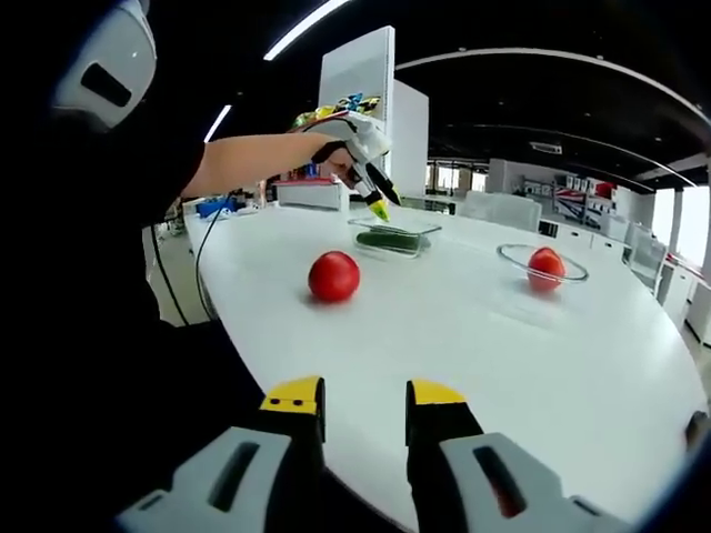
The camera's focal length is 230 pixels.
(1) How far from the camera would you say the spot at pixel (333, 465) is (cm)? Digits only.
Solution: 10.8
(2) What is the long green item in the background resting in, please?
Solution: A clear rectangular glass container.
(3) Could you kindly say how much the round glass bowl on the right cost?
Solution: I'm sorry, but the photo can't tell me what the bowl cost.
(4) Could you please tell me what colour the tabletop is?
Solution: The tabletop is white.
